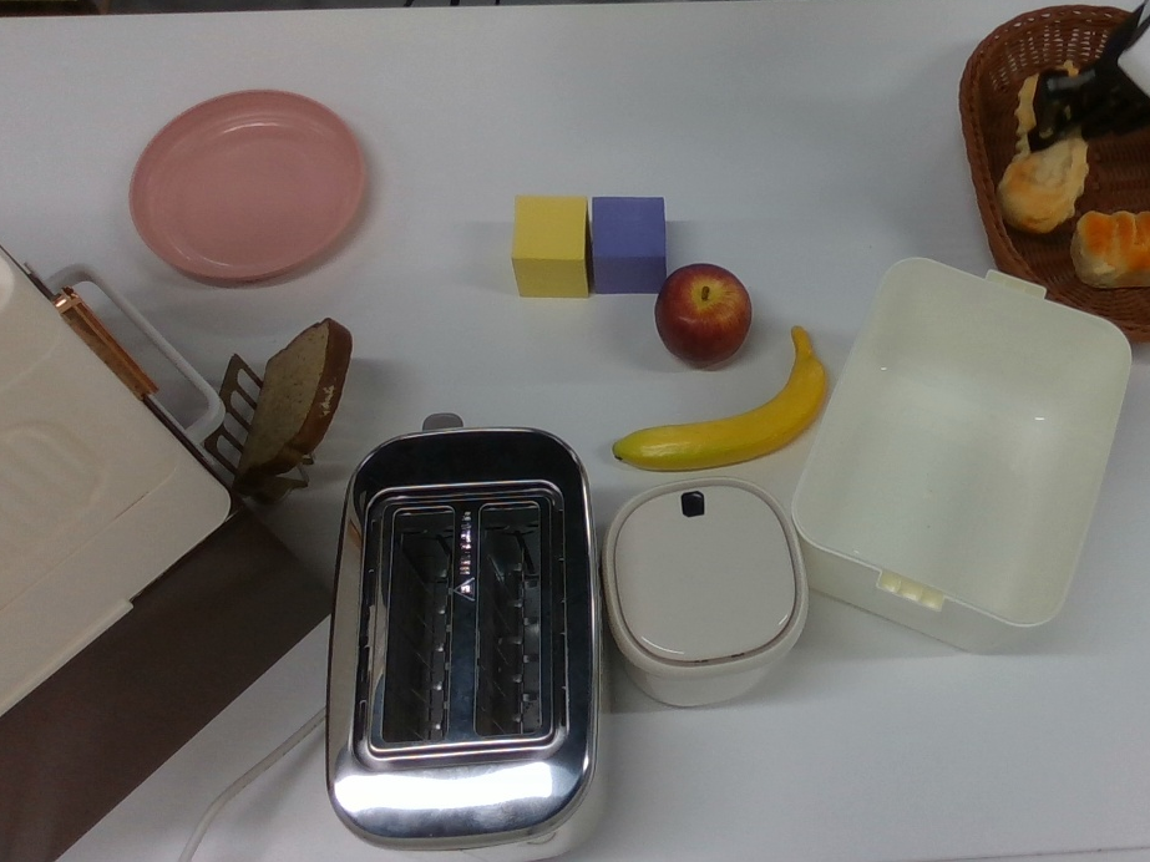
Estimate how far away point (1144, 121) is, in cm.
91.6
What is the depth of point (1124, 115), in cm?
89.1
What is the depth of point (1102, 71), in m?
0.844
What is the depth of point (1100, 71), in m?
0.846
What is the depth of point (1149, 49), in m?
0.746
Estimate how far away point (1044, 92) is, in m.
0.874
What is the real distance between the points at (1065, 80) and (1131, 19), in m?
0.064
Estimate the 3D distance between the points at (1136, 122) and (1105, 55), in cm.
10.1
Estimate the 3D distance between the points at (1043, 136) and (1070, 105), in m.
0.038
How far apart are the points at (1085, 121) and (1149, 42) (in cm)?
14.7
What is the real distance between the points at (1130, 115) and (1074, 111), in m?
0.043
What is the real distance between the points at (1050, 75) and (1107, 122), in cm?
8.3
